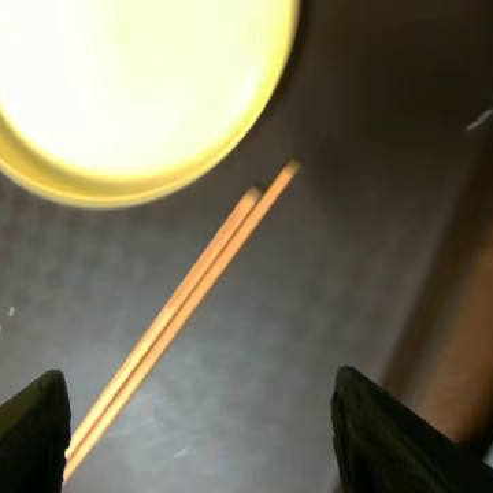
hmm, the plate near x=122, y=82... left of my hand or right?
left

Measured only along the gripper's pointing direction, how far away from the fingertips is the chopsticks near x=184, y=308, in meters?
0.134 m

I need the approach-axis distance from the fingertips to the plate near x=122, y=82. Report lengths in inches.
7.2 in

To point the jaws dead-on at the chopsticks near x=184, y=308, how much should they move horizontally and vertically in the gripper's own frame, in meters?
left: 0.005 m, down: 0.061 m

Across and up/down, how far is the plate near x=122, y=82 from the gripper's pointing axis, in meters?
left: 0.039 m, up: 0.051 m

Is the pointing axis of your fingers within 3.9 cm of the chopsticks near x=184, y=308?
nope

